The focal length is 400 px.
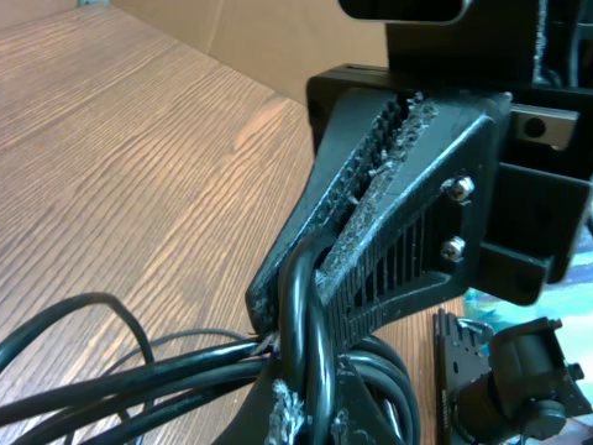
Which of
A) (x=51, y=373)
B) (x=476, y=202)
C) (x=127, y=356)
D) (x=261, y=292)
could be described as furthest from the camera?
(x=127, y=356)

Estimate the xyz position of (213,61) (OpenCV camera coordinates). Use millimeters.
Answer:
(-165, -322, 812)

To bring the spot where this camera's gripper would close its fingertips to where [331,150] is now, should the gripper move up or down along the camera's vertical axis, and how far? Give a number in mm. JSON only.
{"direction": "up", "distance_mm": 55}

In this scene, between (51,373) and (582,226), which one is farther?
(51,373)

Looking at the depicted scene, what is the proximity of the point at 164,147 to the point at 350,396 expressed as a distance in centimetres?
56.5

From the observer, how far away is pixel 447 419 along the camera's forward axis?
420mm

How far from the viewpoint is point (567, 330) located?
34.1 cm

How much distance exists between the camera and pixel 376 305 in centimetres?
11.0

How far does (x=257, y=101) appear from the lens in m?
0.77

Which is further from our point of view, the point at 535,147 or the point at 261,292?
the point at 535,147

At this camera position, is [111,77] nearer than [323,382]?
No

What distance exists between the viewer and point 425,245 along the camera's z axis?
119 millimetres

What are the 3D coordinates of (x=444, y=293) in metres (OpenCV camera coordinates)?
(0.048, 0.023, 0.127)

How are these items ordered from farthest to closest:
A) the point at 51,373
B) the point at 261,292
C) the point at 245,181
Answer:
the point at 245,181 → the point at 51,373 → the point at 261,292

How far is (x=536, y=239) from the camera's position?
0.12 m

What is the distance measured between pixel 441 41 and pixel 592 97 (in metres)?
0.05

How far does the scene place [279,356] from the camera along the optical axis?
0.275 ft

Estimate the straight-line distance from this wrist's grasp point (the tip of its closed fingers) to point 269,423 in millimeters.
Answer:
36

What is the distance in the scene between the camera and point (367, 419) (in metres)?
0.06

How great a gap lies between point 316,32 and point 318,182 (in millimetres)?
719

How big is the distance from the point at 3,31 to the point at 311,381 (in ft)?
2.50

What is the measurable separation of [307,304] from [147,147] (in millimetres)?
540

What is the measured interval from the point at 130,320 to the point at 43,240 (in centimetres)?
12.7

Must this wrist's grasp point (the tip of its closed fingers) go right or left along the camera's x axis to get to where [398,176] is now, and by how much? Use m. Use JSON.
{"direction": "right", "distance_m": 0.021}

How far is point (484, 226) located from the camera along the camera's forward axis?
0.12 metres

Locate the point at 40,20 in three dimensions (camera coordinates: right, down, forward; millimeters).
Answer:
(-413, -327, 672)

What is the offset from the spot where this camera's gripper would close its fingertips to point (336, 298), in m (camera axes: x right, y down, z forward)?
(0.004, -0.016, 0.001)
